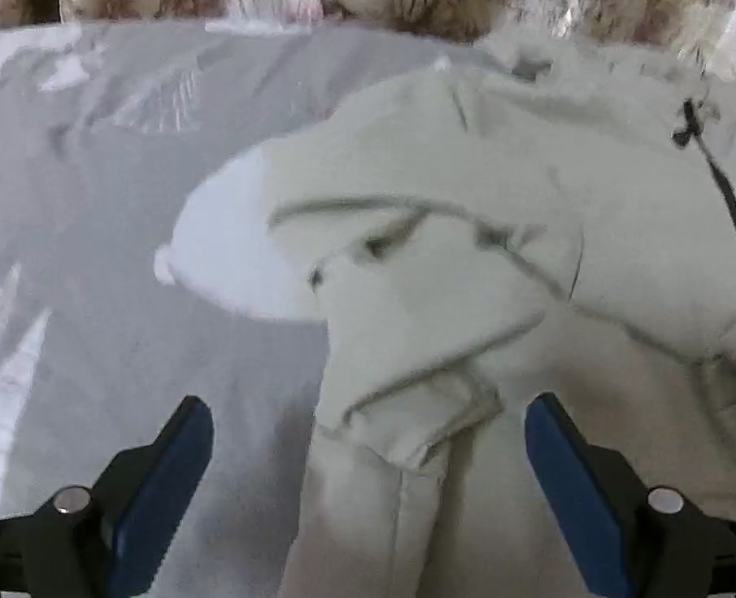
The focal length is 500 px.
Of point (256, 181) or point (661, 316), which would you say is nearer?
point (661, 316)

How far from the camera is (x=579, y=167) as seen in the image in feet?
0.69

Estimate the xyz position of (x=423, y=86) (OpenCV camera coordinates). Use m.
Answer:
(0.026, -0.097, 0.214)

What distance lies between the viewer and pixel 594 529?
7.5cm

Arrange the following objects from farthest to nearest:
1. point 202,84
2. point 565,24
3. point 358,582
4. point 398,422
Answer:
point 565,24 > point 202,84 > point 398,422 > point 358,582

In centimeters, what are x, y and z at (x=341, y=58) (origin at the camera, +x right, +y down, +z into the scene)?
(-1.7, -15.6, 29.8)

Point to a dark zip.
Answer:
[724,185]

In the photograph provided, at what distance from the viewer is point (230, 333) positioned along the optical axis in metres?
0.16

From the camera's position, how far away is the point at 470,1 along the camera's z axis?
0.44 m

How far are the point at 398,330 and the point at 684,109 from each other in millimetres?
281

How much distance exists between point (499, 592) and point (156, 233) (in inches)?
6.84

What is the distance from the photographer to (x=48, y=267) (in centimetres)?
16.7

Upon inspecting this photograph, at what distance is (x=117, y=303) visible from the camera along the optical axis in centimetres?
16.3

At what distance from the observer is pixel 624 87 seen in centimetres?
26.1

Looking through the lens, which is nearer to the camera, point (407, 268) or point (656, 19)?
point (407, 268)

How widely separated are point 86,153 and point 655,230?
10.58 inches

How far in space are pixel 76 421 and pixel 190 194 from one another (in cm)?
10.9

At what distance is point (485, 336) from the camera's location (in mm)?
136

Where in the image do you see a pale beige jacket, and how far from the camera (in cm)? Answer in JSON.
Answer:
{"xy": [610, 234], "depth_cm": 18.8}
